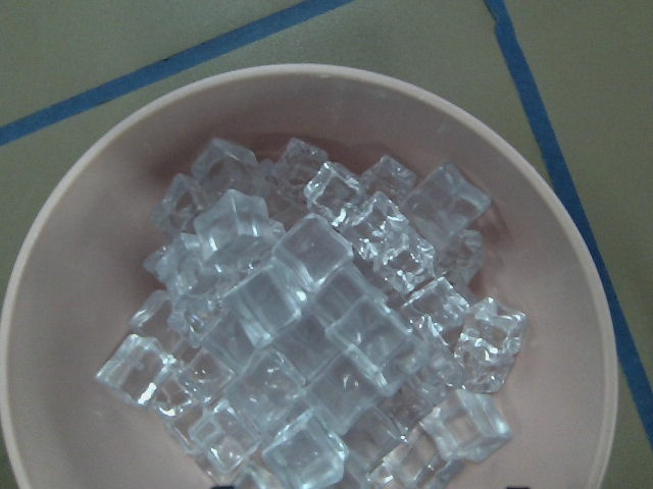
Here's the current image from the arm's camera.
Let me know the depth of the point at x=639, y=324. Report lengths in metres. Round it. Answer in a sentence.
The camera is separated from the point at x=639, y=324 by 0.23 m.

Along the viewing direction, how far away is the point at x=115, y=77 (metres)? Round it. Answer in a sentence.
Along the camera's viewing axis, the point at x=115, y=77 is 0.26 m out.

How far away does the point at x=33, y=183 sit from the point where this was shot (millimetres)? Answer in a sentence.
From where the picture was taken, the point at x=33, y=183 is about 261 mm away.

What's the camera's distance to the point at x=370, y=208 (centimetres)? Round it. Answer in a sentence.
The depth of the point at x=370, y=208 is 19 cm.

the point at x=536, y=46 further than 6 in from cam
yes

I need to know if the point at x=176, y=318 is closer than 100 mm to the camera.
no

